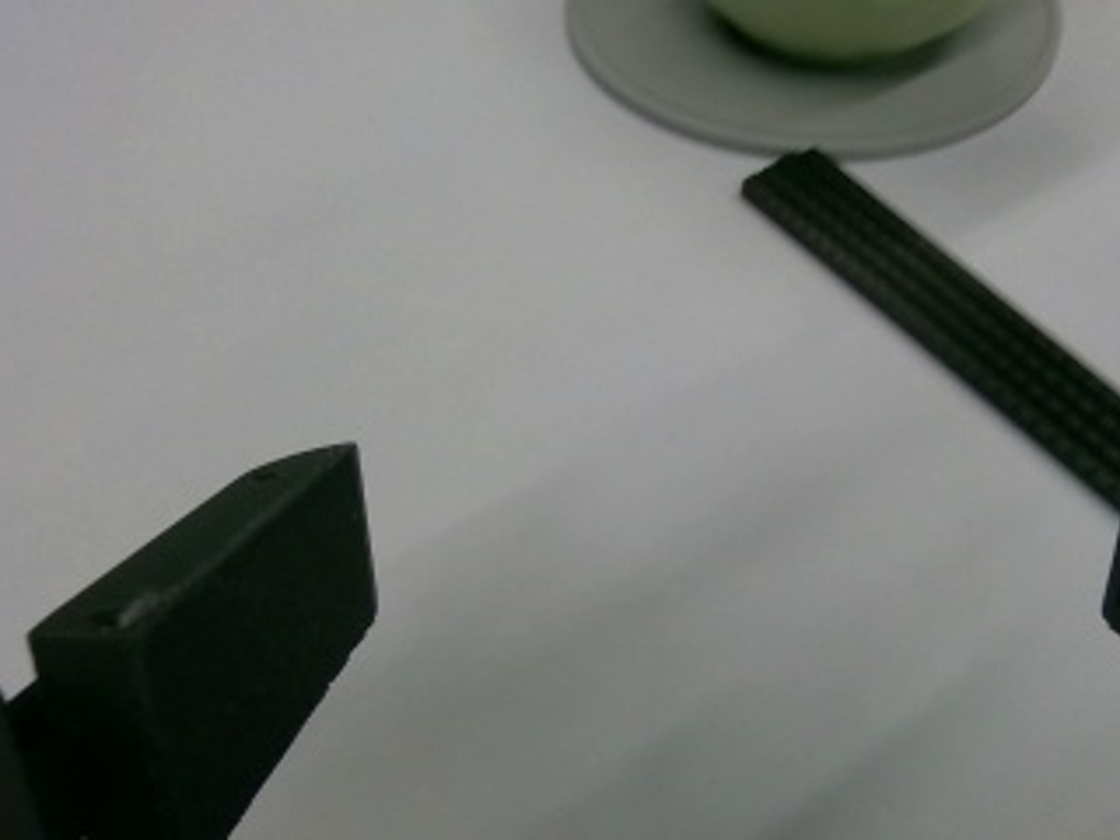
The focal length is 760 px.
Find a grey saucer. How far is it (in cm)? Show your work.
Pixel: (761, 103)
Edge pixels: (596, 78), (1044, 78)
Size in the image = 1044 - 596 = 448 px
Physical size ≈ 13.3 cm
Distance = focal length * physical size / size in the image = 760 * 13.3 / 448 = 22.6 cm
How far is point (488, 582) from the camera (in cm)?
15.0
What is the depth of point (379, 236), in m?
0.200
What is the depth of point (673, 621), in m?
0.145
